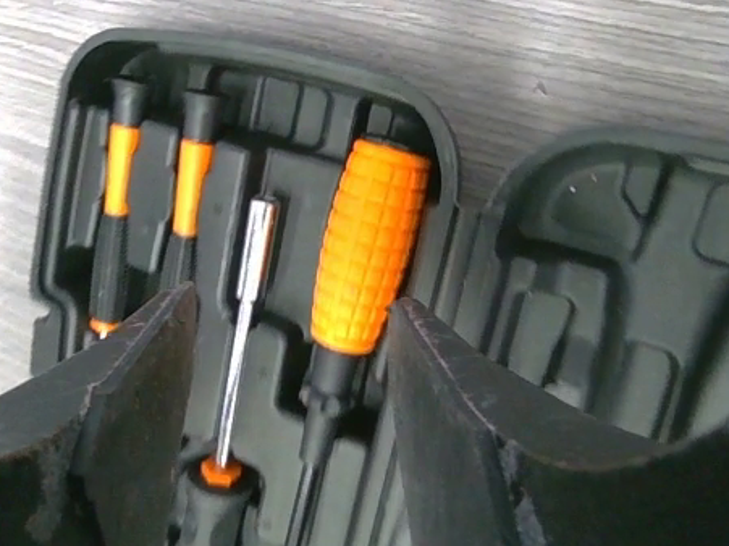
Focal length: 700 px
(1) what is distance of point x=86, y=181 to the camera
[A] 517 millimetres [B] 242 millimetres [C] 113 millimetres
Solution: [B] 242 millimetres
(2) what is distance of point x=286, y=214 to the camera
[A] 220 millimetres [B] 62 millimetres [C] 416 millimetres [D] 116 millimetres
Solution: [A] 220 millimetres
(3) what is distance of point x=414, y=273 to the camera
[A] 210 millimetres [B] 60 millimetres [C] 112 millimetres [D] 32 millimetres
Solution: [A] 210 millimetres
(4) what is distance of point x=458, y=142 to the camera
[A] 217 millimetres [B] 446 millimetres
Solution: [A] 217 millimetres
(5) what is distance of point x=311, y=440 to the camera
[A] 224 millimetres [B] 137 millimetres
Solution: [A] 224 millimetres
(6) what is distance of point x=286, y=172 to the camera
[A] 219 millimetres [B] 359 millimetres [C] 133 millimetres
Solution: [A] 219 millimetres
